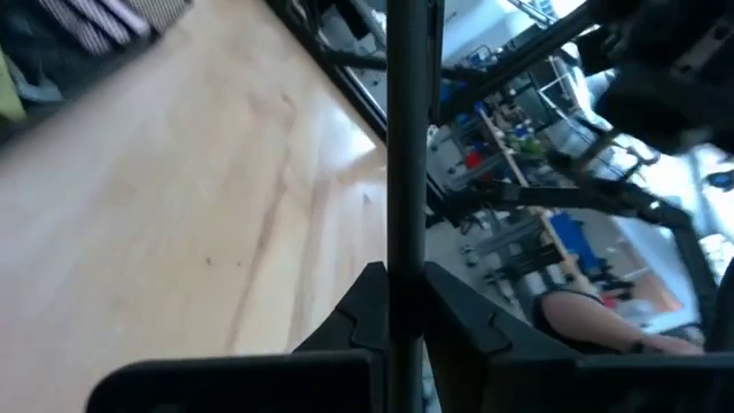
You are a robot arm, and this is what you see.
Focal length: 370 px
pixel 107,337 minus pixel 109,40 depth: -9.2 cm
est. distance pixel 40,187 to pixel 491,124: 504.8 cm
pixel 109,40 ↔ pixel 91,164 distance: 11.5 cm
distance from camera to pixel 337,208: 44.9 cm
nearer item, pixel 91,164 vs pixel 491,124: Pixel 91,164
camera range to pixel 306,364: 3.6 cm
